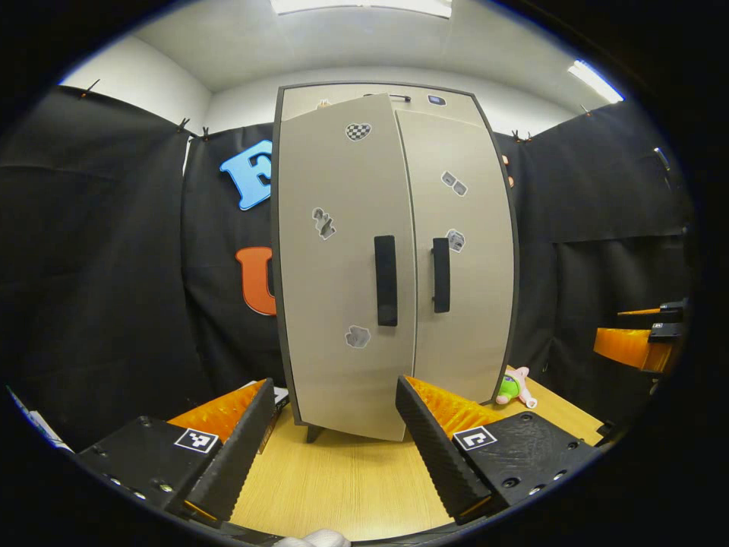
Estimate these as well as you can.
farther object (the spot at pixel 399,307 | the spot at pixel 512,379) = The spot at pixel 512,379
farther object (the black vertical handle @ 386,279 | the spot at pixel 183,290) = The spot at pixel 183,290
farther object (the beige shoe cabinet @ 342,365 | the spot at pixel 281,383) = The spot at pixel 281,383
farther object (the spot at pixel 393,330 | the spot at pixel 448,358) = The spot at pixel 448,358
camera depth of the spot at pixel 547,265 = 38.2in
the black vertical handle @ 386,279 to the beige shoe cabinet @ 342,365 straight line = 7.2in
